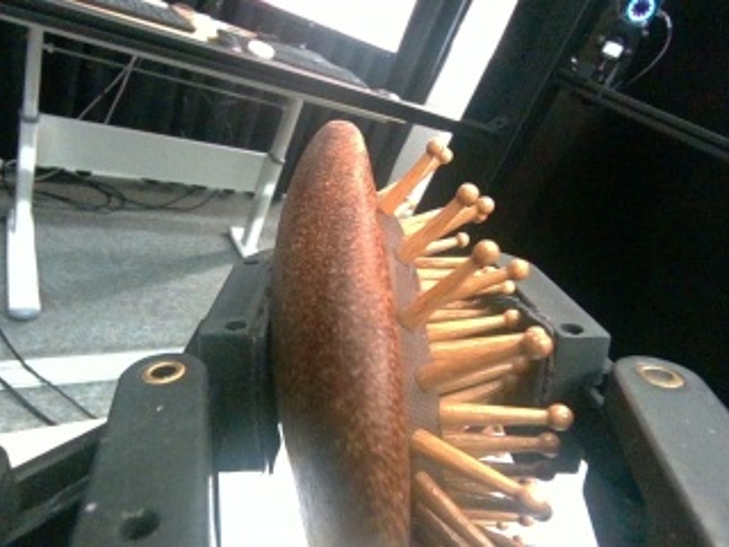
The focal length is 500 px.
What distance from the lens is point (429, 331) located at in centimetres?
9.2

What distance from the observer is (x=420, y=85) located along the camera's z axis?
229.1 cm

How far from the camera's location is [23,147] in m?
1.261

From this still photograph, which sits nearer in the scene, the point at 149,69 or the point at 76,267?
the point at 76,267

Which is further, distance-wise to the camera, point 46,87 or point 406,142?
point 406,142

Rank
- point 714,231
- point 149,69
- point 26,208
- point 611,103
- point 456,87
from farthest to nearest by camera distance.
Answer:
1. point 456,87
2. point 149,69
3. point 26,208
4. point 611,103
5. point 714,231

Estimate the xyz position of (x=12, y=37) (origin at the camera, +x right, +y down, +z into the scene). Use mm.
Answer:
(-1075, -721, 1437)

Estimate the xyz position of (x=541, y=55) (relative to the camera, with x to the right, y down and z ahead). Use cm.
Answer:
(43.8, -54.3, 125.7)

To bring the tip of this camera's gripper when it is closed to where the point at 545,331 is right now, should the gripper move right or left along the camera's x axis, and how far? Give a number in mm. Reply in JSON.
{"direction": "right", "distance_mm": 27}

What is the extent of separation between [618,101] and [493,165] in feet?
1.070

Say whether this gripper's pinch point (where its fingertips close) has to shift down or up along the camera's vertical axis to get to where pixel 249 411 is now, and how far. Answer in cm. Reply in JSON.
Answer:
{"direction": "down", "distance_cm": 2.0}

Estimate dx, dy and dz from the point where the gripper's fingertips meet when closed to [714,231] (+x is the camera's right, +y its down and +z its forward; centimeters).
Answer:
(74.1, -9.2, 98.3)

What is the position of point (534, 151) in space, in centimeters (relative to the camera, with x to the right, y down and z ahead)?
(47.0, -33.9, 140.5)

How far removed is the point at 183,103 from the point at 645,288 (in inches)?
60.03

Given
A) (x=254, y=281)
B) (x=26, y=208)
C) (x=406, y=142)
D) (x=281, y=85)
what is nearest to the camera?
(x=254, y=281)

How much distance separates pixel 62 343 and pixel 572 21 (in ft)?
4.810

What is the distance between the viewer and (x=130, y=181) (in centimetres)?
194.7

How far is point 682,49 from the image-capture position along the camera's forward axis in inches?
46.02

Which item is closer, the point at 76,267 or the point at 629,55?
the point at 629,55

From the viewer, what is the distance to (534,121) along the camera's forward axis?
1335mm

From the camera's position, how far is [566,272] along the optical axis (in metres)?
1.389

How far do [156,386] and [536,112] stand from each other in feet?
4.621

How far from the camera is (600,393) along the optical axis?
83 millimetres

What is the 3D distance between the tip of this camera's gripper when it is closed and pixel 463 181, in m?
1.368

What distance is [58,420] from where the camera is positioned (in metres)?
1.030

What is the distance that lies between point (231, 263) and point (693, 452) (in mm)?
1761

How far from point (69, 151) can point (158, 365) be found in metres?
1.585
